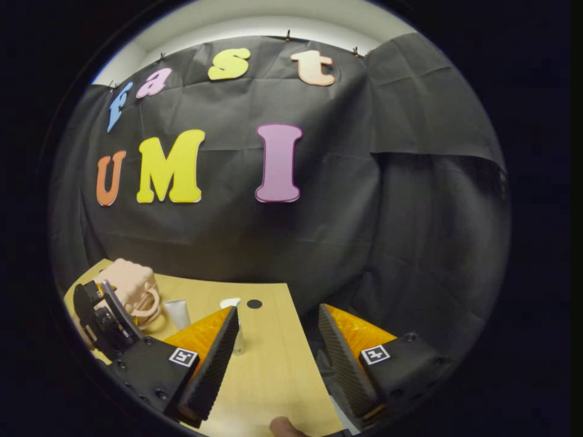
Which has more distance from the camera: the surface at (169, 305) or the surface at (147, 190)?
the surface at (147, 190)

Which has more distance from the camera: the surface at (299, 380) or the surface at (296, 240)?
the surface at (296, 240)

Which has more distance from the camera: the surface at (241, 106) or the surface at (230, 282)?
the surface at (230, 282)

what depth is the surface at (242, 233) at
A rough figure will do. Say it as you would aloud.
seventy-five centimetres

